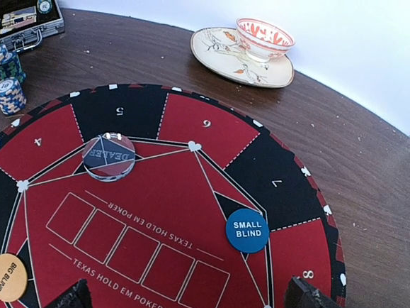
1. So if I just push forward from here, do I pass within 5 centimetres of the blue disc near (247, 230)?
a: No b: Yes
a
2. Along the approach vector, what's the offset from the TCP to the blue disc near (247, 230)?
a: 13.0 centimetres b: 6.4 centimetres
a
